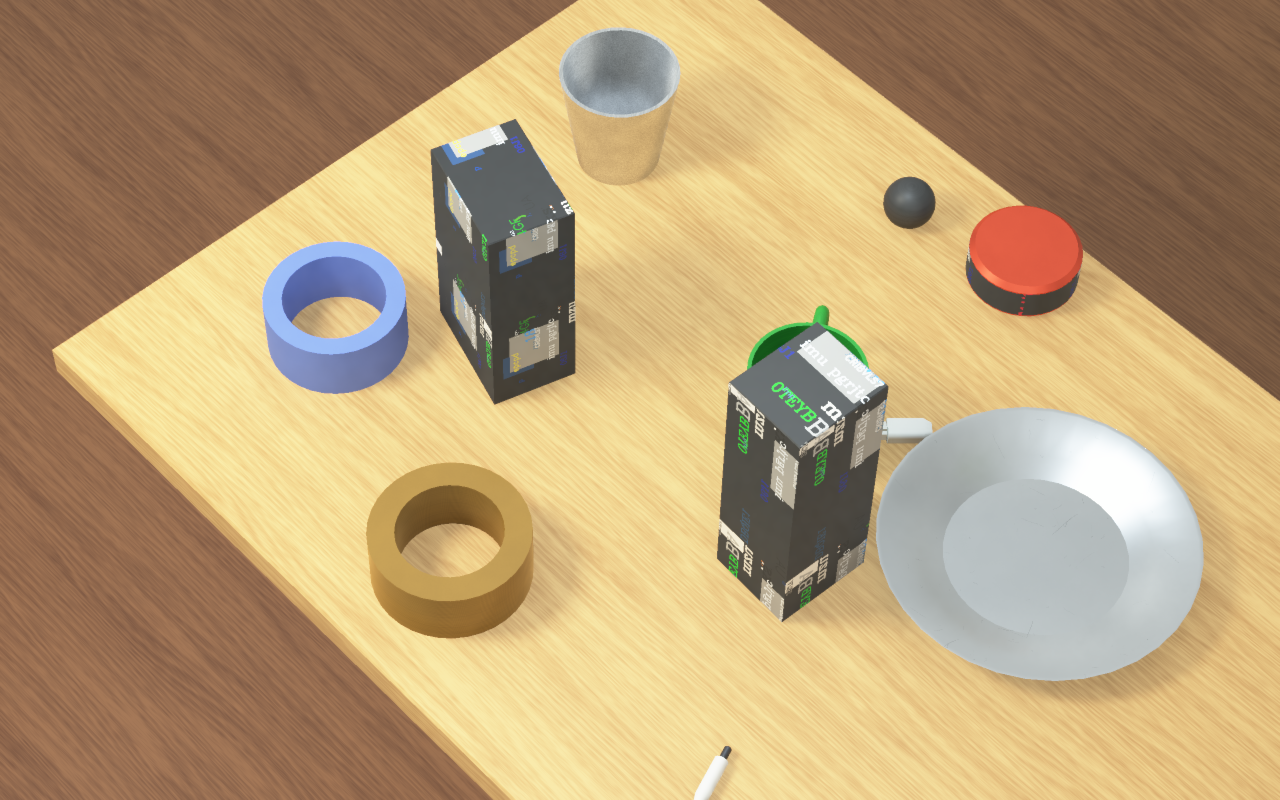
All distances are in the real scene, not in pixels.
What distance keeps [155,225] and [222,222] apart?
0.226ft

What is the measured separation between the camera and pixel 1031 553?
209.3 cm

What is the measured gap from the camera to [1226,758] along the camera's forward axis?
6.570 ft

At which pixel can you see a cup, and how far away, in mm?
(623, 89), 2300 mm

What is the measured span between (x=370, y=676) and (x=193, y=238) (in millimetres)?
1100

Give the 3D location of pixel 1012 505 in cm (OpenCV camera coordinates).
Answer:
(26.5, 7.5, 211.6)

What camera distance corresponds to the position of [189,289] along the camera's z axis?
2.224 meters

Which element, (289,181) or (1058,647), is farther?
(289,181)

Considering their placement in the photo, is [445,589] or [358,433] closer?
[445,589]

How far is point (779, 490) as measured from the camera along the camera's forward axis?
194.8 cm

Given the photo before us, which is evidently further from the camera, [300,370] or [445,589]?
[300,370]

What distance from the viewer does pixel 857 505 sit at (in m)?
2.015

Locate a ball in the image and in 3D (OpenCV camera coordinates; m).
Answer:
(909,202), at (0.203, -0.149, 2.240)

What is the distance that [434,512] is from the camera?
208.9cm

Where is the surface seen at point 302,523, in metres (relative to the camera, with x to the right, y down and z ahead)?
(-0.239, 0.087, 2.102)

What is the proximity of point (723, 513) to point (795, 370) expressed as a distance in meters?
0.155

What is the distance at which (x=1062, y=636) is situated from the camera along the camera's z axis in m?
2.052

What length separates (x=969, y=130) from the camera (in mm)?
3165

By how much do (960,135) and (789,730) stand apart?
50.37 inches
